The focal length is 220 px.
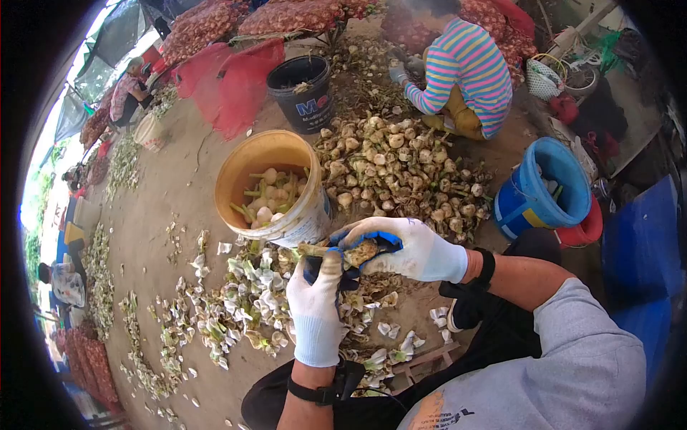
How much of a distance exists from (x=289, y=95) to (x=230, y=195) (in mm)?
468

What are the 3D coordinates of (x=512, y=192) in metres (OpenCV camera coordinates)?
(0.613, -0.111, 0.731)

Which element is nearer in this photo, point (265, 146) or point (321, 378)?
point (321, 378)

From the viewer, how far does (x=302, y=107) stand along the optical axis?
850 mm

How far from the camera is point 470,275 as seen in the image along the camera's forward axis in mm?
266

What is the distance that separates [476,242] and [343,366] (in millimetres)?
738

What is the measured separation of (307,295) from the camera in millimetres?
255

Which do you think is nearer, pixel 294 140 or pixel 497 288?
pixel 497 288

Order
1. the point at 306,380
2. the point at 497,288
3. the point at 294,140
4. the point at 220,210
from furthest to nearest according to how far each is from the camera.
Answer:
the point at 294,140 > the point at 220,210 > the point at 497,288 > the point at 306,380

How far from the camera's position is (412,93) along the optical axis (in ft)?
2.778

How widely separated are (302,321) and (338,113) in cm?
105.5

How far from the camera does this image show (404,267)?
0.266 metres

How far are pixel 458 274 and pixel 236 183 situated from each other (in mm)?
682

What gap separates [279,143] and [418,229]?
0.563 metres

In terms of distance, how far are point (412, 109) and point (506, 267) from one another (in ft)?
3.452

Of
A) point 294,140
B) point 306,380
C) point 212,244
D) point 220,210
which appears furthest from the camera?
point 212,244

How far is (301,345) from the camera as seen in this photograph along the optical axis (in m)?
0.236

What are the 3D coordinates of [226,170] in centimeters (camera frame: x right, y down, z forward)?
(-41.1, -15.4, 58.2)

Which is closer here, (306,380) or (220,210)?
(306,380)

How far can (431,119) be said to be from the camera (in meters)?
1.028

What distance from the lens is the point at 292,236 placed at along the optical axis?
64.6 cm

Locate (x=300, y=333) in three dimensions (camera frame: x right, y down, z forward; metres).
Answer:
(-0.072, 0.138, 0.239)

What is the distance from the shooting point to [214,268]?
2.898 ft
